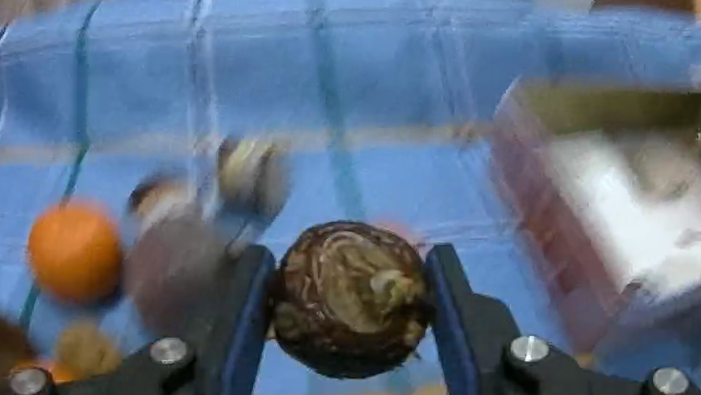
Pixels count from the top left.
**Edge to edge, how wide is the large dark purple fruit at x=351, y=304? A rough figure will do.**
About 0.04 metres

**How do the small orange at x=75, y=239 and the large dark purple fruit at x=351, y=304 compare, which is closer to the camera?**
The large dark purple fruit

